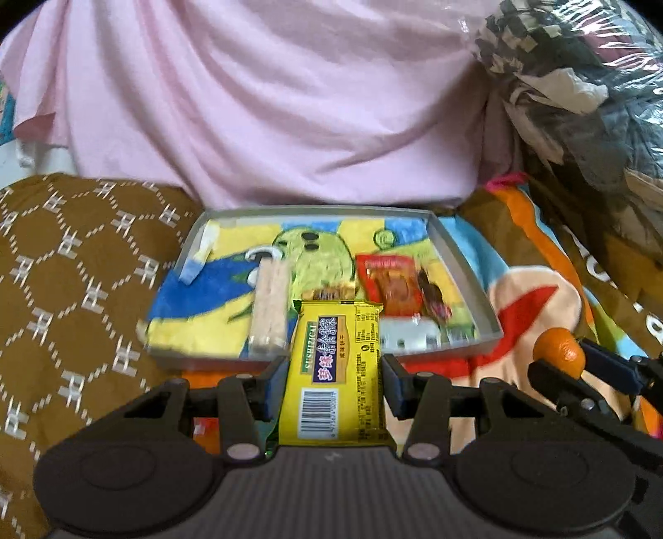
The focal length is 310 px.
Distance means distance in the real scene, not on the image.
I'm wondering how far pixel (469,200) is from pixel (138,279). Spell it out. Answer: Fifty-one centimetres
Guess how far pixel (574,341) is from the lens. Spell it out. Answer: Thirteen centimetres
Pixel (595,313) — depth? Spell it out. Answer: Twenty-nine centimetres
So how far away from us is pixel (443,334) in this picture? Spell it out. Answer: Thirty centimetres
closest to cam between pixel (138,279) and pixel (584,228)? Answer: Pixel (138,279)
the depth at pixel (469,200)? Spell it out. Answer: Forty-eight centimetres
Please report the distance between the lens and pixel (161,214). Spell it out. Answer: Thirty-five centimetres
